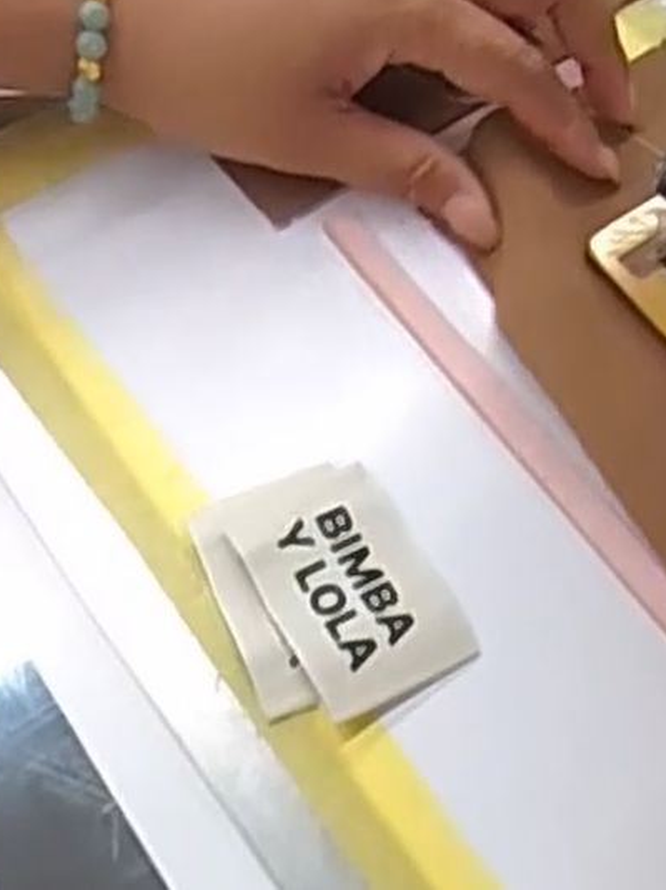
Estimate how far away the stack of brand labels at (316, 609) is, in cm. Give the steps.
Edge pixels: (287, 475), (379, 709)
Real size ≈ 6.1 cm
Size in pixels = √((379 − 287)² + (709 − 475)²) = 251 px
Focal length ≈ 1320 px
Depth = focal length × real size ÷ size in pixels = 1320 × 6.1 ÷ 251 = 32.1 cm
